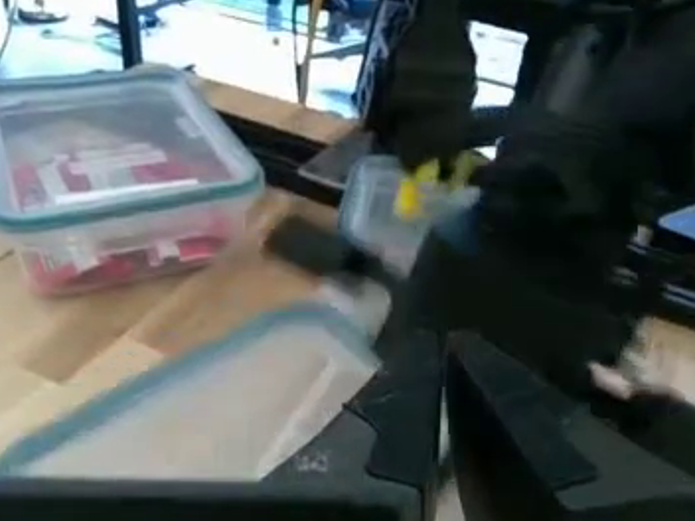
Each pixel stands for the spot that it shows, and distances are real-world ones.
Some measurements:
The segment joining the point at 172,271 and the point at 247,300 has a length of 6.6 cm.
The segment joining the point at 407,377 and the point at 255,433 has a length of 30.4 cm.
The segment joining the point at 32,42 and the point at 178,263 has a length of 316.2 cm.
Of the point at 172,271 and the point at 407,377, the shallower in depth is the point at 407,377.
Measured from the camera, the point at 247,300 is 47.7 cm away.
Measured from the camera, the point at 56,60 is 296.9 cm away.
